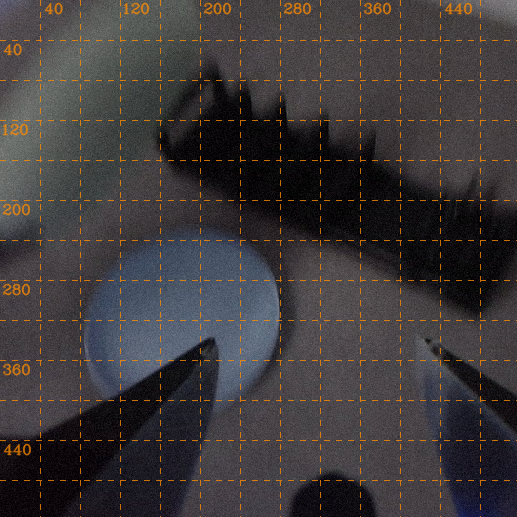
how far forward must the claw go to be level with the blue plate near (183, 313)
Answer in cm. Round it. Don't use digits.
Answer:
Thirty-four centimetres
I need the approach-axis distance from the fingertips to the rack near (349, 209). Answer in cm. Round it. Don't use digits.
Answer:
Forty-one centimetres
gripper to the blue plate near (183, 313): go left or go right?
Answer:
Left
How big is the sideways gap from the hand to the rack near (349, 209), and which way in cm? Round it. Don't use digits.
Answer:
Right by three centimetres
